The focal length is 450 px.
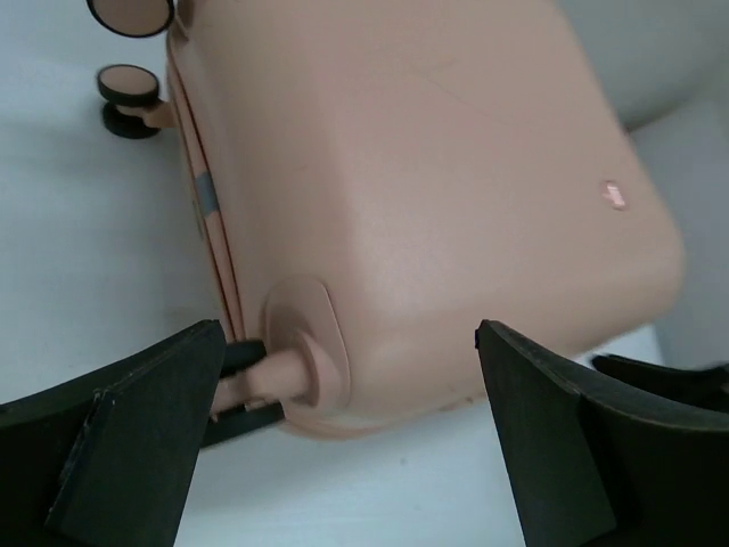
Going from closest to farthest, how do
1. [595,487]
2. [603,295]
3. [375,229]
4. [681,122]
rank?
[595,487] < [375,229] < [603,295] < [681,122]

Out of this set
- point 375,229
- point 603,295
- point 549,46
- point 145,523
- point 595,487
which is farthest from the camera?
point 549,46

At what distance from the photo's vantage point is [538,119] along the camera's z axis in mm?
346

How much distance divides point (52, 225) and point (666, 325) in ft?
2.786

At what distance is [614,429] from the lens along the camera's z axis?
6.8 centimetres

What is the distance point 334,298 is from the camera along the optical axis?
24.2cm

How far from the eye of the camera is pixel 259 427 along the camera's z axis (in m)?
0.227

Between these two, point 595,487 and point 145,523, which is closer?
point 595,487

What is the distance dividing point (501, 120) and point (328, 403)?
237 millimetres

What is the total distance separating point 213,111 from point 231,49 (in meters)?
0.041

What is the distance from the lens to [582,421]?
0.255ft

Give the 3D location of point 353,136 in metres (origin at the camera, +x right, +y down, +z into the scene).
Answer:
(-0.008, -0.086, 0.268)

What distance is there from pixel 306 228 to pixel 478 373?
13.4 cm

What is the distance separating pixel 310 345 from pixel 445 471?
303 mm

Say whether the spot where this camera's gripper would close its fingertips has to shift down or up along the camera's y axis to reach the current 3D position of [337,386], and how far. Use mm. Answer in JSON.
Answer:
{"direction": "down", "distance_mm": 40}

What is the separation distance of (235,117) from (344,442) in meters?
0.308

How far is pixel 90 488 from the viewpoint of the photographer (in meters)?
0.078

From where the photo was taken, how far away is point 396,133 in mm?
282

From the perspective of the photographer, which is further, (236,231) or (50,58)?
(50,58)

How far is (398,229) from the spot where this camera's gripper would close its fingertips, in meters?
0.120

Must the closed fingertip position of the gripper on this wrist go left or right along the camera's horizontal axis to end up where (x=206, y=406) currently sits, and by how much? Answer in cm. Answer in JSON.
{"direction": "left", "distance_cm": 4.3}

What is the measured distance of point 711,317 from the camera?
2.335ft

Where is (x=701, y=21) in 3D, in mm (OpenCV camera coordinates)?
(500, -388, 663)

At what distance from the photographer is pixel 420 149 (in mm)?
286

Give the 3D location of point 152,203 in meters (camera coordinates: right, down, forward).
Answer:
(-0.211, -0.075, 0.434)

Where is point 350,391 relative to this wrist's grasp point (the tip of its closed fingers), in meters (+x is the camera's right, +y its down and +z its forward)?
(-0.003, 0.043, 0.086)

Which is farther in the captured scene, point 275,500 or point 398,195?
point 275,500
